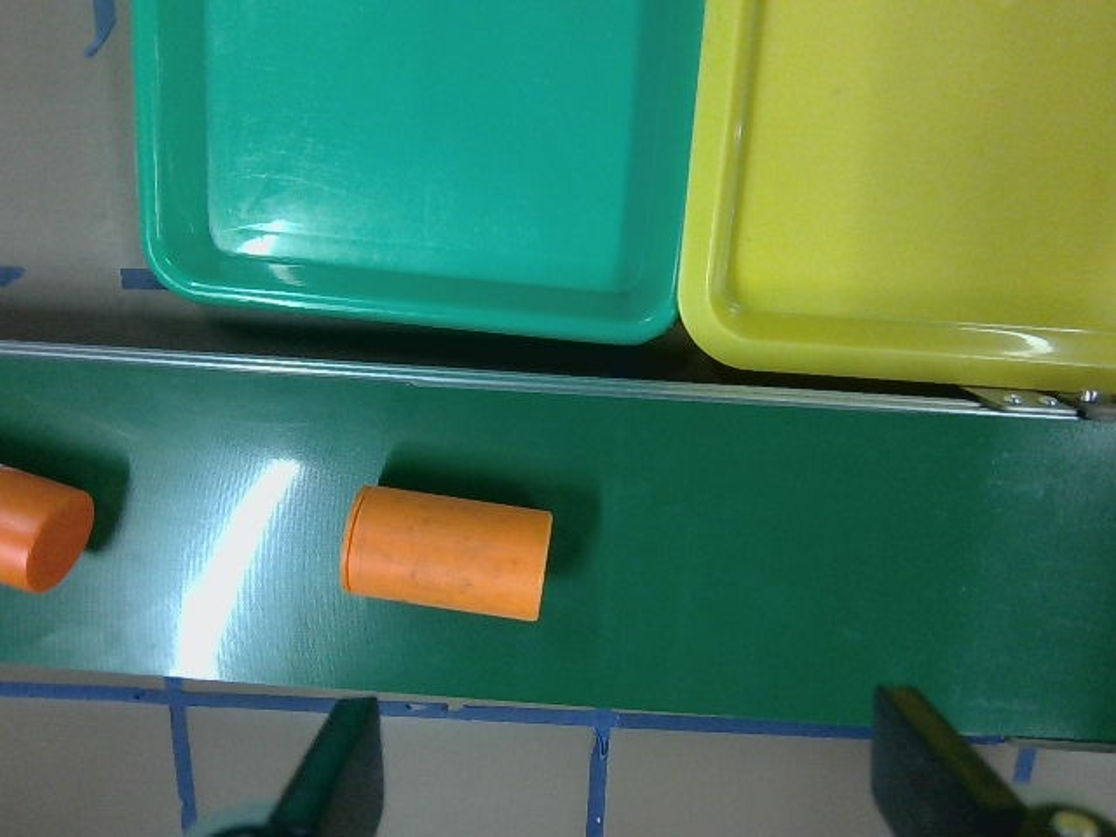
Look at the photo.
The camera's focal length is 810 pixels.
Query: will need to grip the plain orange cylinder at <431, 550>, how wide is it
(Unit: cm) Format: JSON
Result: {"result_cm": 4.3}
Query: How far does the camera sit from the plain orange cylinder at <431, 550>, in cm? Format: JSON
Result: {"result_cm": 31.8}
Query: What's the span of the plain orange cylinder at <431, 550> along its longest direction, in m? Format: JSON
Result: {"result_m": 0.080}
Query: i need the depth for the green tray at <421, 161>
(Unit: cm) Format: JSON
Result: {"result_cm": 37.7}
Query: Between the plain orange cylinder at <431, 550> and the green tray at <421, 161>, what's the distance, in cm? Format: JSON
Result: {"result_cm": 18.2}
